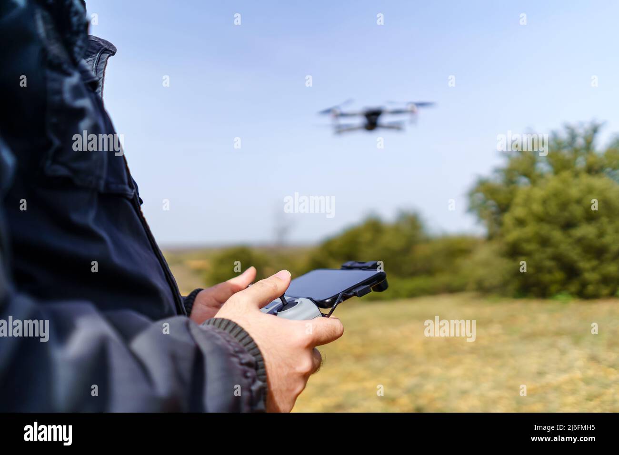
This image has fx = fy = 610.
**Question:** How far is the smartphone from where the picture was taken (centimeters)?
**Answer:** 74.9 cm

